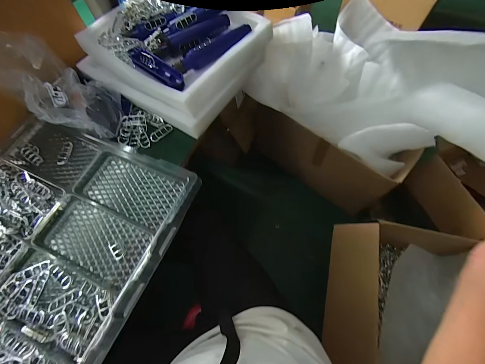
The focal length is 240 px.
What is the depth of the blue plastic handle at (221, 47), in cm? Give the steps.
Edges: (184, 67), (250, 26)
Physical size ≈ 16.8 cm
Size in the image = √((250 − 184)² + (67 − 26)²) = 78 px
Depth = focal length × physical size / size in the image = 240 × 16.8 / 78 = 51.7 cm
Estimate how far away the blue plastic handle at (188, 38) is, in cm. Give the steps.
Edges: (151, 51), (230, 24)
Physical size ≈ 19.2 cm
Size in the image = √((230 − 151)² + (51 − 24)²) = 83 px
Depth = focal length × physical size / size in the image = 240 × 19.2 / 83 = 55.5 cm
